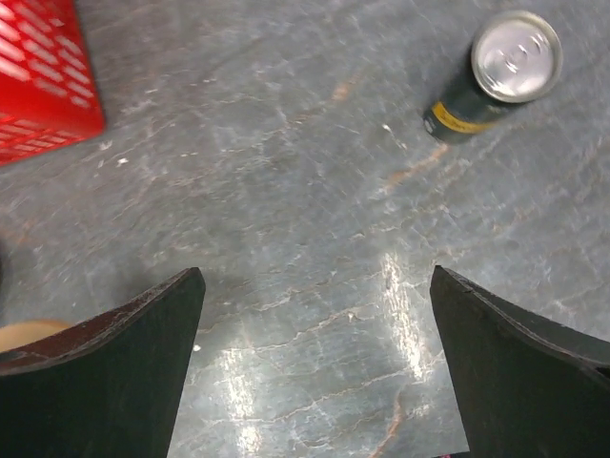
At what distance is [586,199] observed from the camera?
0.377 m

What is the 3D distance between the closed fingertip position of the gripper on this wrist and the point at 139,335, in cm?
6.7

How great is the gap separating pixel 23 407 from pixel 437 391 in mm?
394

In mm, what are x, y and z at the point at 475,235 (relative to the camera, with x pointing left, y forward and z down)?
(-164, 388, 6)

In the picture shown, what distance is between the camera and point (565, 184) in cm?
37.9

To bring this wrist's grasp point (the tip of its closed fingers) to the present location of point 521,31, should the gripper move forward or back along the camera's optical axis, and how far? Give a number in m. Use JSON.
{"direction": "forward", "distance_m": 0.094}

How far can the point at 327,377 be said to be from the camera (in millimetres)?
403

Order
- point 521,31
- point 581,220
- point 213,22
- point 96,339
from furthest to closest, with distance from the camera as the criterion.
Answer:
point 213,22
point 581,220
point 521,31
point 96,339

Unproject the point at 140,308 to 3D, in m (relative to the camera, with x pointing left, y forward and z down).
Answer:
(0.042, 0.105, 0.020)

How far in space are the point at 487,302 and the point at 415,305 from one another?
0.301 meters

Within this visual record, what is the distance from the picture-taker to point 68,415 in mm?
72

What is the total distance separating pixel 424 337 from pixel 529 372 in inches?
13.04

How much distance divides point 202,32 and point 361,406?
40.5cm

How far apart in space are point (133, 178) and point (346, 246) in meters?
0.226

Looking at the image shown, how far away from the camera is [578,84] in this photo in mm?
378

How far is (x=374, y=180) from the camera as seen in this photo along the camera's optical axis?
0.398 m

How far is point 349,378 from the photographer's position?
40.1 centimetres

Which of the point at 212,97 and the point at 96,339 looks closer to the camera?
the point at 96,339

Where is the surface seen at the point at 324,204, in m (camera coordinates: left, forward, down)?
(-0.020, 0.403, -0.024)

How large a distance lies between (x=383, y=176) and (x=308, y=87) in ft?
0.377

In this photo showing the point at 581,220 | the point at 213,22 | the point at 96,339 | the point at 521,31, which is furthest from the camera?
the point at 213,22

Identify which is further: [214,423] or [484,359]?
[214,423]

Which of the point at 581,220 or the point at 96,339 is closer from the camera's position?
the point at 96,339

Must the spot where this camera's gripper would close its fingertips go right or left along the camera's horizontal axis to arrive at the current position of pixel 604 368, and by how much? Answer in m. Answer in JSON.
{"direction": "right", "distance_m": 0.041}

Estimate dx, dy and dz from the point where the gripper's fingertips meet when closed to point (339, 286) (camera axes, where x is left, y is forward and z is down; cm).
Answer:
(-3.0, 25.3, 3.9)

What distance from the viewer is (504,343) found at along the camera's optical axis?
3.51 inches

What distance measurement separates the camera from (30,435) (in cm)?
6.4
